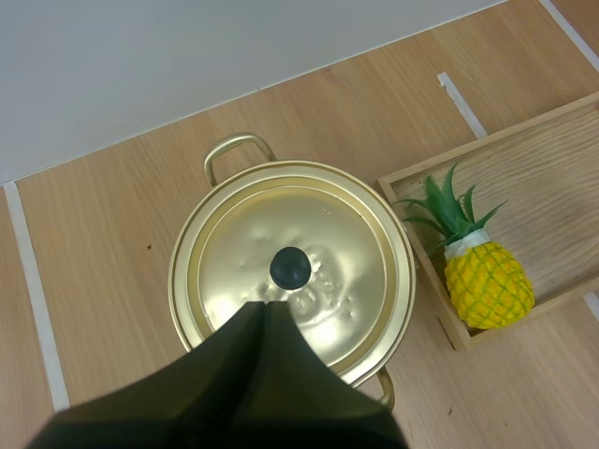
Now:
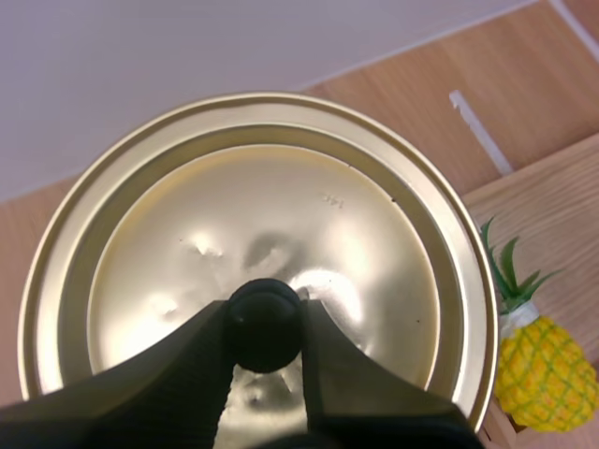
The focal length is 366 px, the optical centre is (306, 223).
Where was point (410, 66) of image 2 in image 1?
[405, 53]
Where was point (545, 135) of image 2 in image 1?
[521, 108]
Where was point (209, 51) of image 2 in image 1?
[240, 44]
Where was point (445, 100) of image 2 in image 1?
[433, 80]
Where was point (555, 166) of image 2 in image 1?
[526, 133]
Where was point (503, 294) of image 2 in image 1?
[460, 224]
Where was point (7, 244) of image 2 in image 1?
[89, 188]
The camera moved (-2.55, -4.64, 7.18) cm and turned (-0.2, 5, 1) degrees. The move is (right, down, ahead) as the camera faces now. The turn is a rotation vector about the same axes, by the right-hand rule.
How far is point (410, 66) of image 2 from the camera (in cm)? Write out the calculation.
In image 1: (405, 53)
Lens distortion: small
Without the rotation = (405, 53) rotated by (0.2, -5, -1) degrees = (369, 53)
Shift in x = 369 - 410 = -41 px
Pixels from centre = 369 - 306 = 63 px
Depth = (focal length * move right - pixels from centre * move ahead) / shift = (366 * (-2.55) - 63 * 7.18) / (-41) = (-933.3 - 452.34) / (-41) = -1385.64 / (-41) = 33.8 cm
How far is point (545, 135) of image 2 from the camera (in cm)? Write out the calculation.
In image 1: (521, 108)
Lens distortion: small
Without the rotation = (521, 108) rotated by (0.2, -5, -1) degrees = (478, 109)
Shift in x = 478 - 545 = -67 px
Pixels from centre = 478 - 306 = 172 px
Depth = (focal length * move right - pixels from centre * move ahead) / shift = (366 * (-2.55) - 172 * 7.18) / (-67) = (-933.3 - 1234.96) / (-67) = -2168.26 / (-67) = 32.4 cm
